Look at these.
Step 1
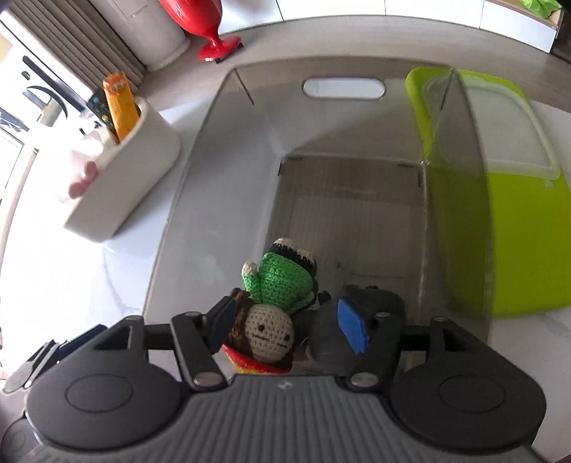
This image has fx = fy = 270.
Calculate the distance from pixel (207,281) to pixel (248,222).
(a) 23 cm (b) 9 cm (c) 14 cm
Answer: (b)
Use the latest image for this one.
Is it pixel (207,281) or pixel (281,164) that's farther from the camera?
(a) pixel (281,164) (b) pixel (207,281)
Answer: (a)
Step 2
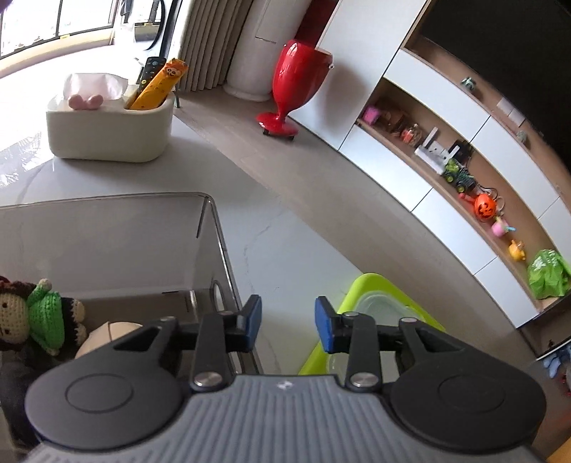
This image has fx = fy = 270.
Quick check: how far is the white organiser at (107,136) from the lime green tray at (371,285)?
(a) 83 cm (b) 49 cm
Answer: (b)
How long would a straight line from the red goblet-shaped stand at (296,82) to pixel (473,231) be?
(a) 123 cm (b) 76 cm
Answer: (a)
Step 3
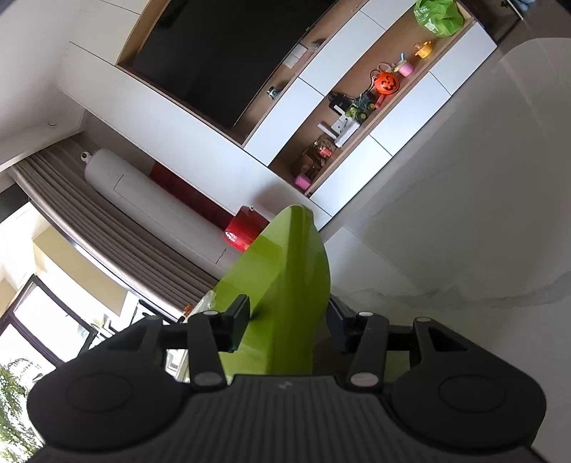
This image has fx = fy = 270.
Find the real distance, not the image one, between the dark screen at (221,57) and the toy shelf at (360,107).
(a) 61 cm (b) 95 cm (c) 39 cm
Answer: (b)
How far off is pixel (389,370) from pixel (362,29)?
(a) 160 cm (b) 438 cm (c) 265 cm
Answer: (a)
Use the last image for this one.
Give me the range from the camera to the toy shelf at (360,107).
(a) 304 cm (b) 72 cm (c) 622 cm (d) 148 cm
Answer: (d)
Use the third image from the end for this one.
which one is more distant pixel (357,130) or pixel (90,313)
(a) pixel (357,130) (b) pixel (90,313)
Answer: (b)
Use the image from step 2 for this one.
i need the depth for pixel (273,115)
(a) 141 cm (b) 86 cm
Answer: (a)
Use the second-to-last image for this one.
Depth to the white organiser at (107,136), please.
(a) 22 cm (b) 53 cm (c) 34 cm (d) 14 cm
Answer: (c)
